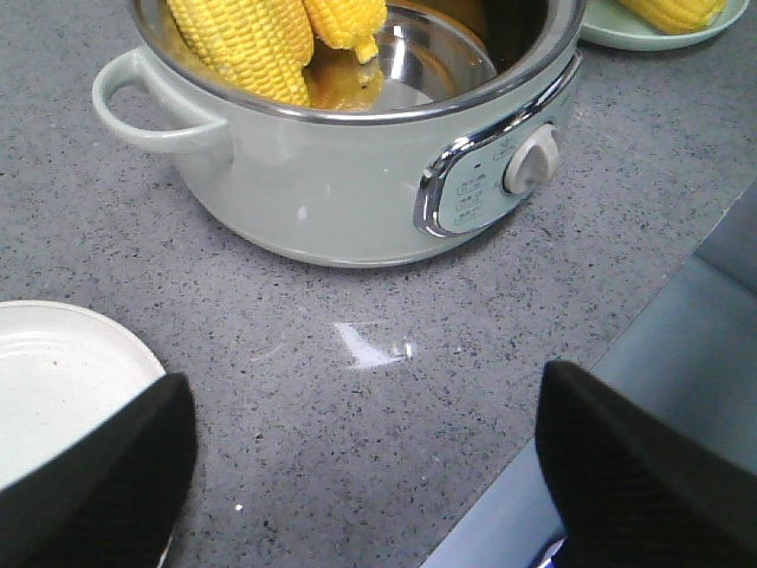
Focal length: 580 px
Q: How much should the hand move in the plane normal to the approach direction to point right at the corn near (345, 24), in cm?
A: 0.7 left, then 7.4 up
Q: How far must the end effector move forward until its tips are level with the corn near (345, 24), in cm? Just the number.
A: 27.6
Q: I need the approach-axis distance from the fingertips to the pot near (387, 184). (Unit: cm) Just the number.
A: 17.0
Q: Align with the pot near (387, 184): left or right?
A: right
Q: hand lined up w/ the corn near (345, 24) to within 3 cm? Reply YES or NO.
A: NO
